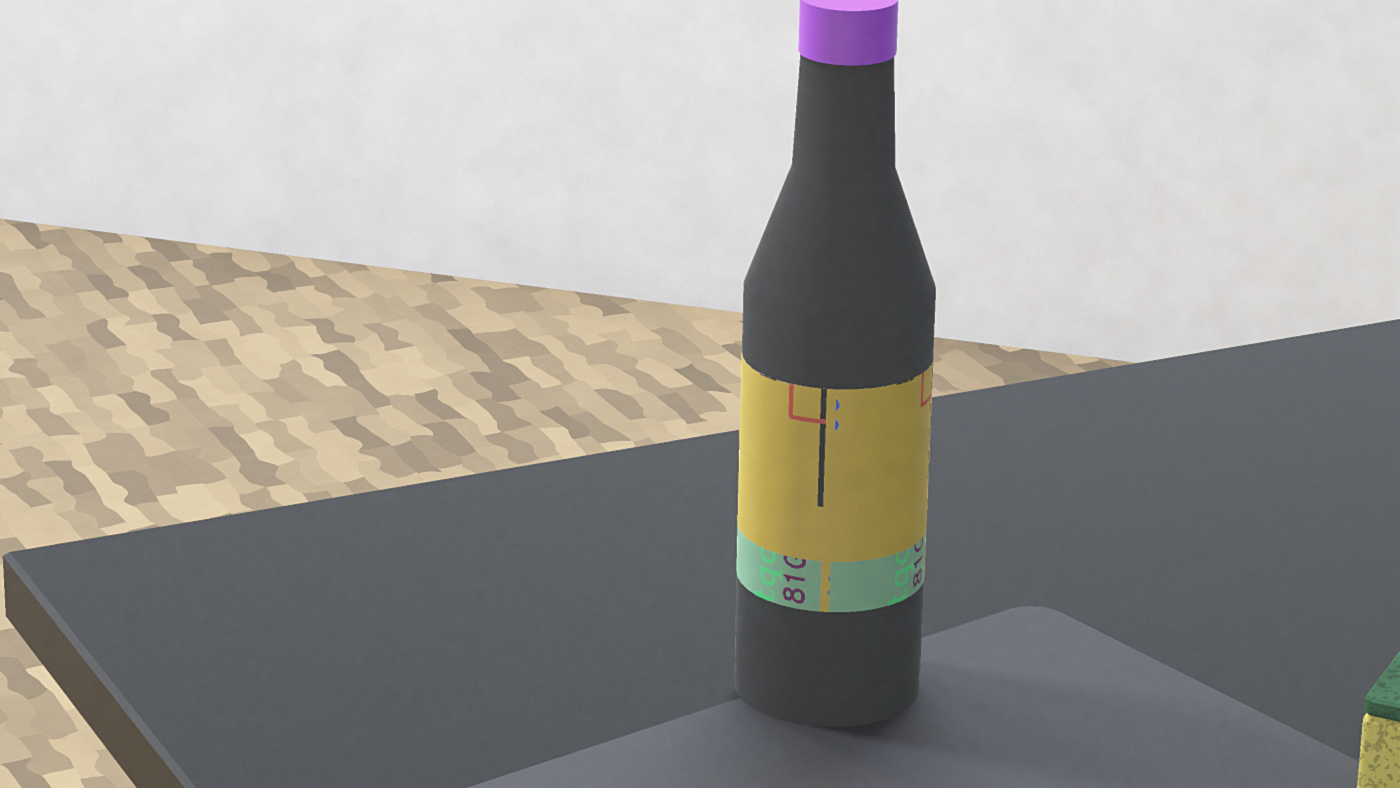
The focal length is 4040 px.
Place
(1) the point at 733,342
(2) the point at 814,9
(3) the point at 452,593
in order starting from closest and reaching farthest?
(2) the point at 814,9 < (3) the point at 452,593 < (1) the point at 733,342

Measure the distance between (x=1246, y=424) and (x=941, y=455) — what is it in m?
0.12

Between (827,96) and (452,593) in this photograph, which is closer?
(827,96)

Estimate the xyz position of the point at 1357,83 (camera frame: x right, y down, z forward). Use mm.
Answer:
(612, -289, 3760)

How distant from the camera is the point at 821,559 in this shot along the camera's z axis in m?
1.26

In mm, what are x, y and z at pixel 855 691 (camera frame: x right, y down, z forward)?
(49, 94, 1278)

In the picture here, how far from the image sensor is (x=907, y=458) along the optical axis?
4.125ft

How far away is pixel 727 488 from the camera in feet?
4.81

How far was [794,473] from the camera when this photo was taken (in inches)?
49.30

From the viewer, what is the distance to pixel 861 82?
121.9 cm

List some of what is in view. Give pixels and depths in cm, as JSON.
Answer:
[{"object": "bottle", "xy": [836, 400], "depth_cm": 124.0}]

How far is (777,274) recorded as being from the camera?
1.24 meters

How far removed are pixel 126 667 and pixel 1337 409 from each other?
0.50m

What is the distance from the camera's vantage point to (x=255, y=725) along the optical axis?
50.45 inches

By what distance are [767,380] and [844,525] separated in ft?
0.17

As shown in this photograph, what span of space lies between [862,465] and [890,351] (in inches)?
1.48

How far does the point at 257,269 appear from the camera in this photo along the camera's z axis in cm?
412.5

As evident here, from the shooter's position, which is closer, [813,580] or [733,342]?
[813,580]
